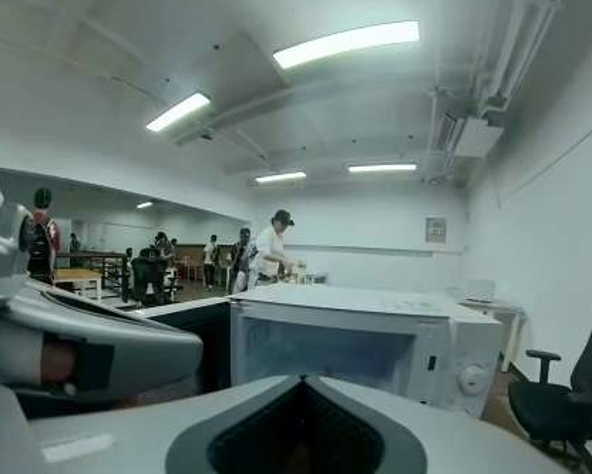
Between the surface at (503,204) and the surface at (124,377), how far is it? distance from the surface at (124,377) to the surface at (503,204) is roughly 380 cm
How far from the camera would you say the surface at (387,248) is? Relative to the camera, the surface at (387,248) sits at a depth of 448 cm.
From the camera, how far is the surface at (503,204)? Looking through the camera, the surface at (503,204) is about 234 cm away.
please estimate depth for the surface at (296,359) The depth of the surface at (296,359) is 52 cm.
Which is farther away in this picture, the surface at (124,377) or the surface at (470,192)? Between the surface at (470,192) and the surface at (124,377), the one that lies farther from the camera is the surface at (470,192).
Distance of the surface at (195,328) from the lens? The surface at (195,328) lies at roughly 26 cm from the camera.
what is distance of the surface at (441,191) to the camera Looking through the camera, the surface at (441,191) is about 417 cm away.
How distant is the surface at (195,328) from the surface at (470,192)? The distance of the surface at (470,192) from the surface at (195,328) is about 512 cm.
